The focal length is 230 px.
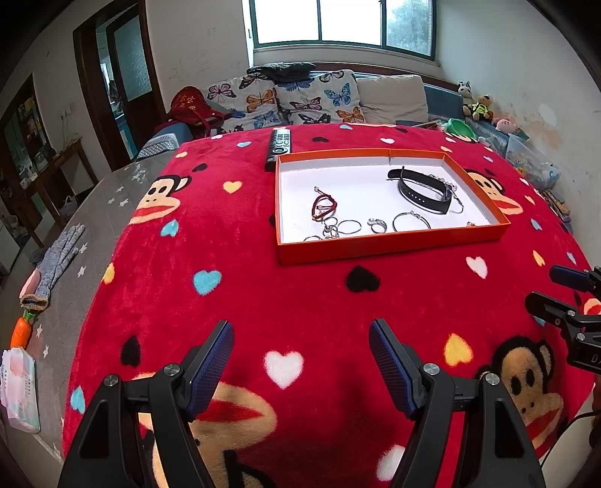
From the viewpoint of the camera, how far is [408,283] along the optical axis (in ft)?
0.669

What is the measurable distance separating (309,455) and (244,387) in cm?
7.1

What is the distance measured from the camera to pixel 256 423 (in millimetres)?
135

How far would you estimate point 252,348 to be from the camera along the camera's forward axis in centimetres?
17.4

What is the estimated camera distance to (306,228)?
257mm

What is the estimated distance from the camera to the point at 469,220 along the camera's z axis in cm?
25.3

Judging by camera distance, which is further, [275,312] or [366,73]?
[366,73]

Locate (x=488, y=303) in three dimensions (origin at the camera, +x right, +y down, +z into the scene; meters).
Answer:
(0.195, 0.044, 0.178)

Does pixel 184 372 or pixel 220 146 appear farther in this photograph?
pixel 220 146

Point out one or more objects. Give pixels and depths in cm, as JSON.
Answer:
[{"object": "orange tray", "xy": [391, 244], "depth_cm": 21.6}, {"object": "red blanket", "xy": [301, 293], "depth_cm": 20.6}]

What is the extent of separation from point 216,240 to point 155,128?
1.563m

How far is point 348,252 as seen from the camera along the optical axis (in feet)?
0.721

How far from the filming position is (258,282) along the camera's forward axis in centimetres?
21.6

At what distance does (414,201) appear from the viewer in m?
0.278

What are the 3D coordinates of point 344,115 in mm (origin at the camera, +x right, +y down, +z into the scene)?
(299, -1008, 1347)

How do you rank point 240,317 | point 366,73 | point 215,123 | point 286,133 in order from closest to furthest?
1. point 240,317
2. point 286,133
3. point 215,123
4. point 366,73

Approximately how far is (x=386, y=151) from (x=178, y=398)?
39.2 centimetres

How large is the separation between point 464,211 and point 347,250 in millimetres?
205
